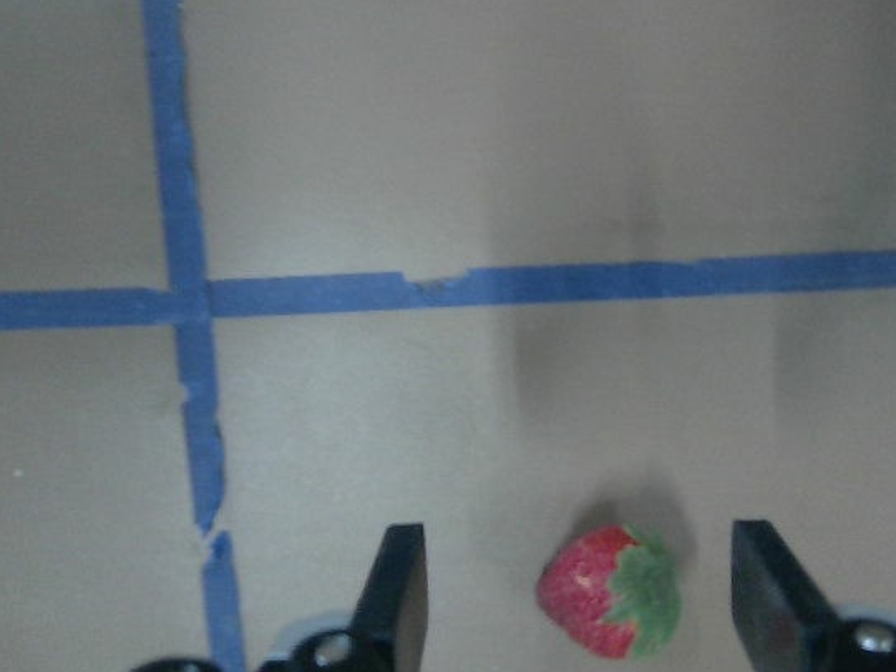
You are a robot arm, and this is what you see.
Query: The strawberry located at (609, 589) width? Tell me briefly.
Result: About 3.2 cm across.
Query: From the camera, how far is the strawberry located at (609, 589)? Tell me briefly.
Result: About 18.2 cm.
